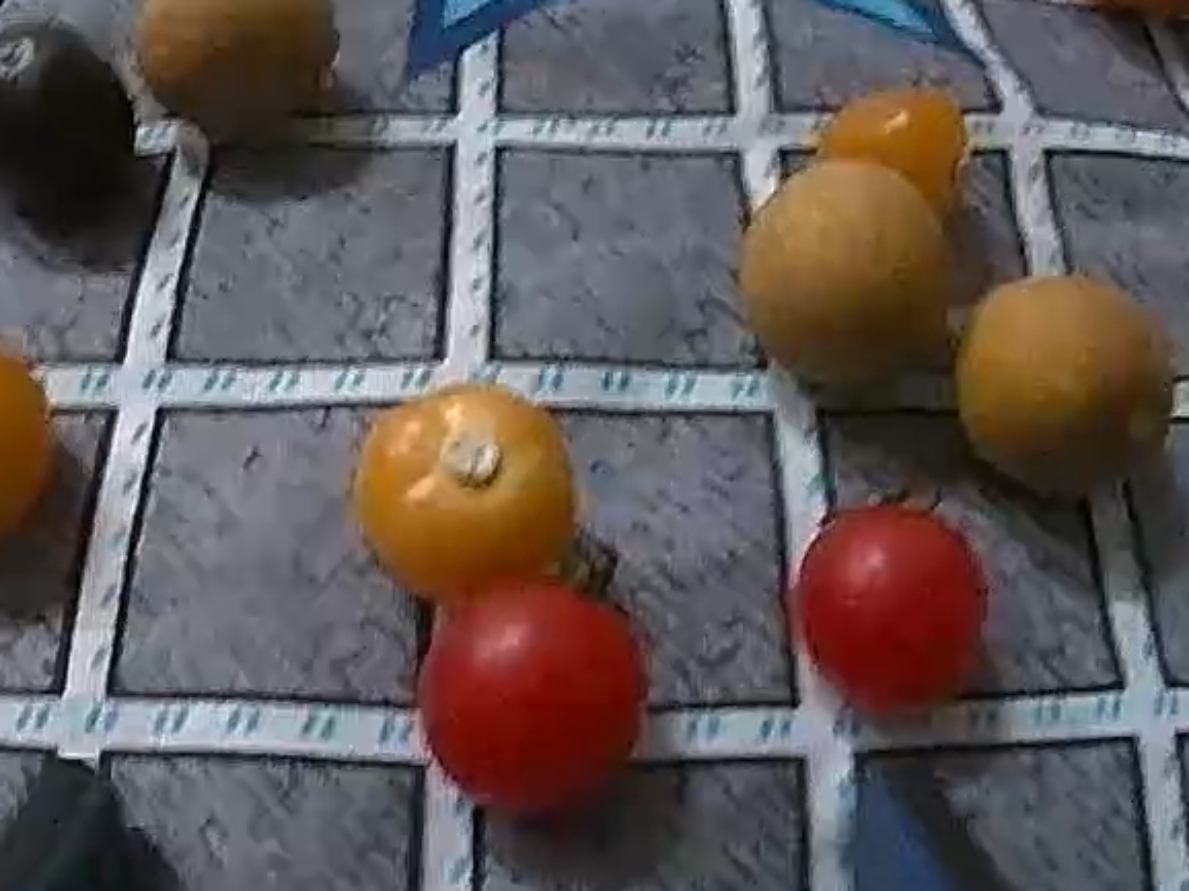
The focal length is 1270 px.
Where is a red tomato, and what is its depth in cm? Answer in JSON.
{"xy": [535, 671], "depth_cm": 11.2}
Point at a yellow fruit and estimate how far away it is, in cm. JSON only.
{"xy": [1062, 373], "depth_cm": 12.7}
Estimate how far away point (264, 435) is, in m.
0.146
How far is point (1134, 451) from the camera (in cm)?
13.0
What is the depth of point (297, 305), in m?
0.156
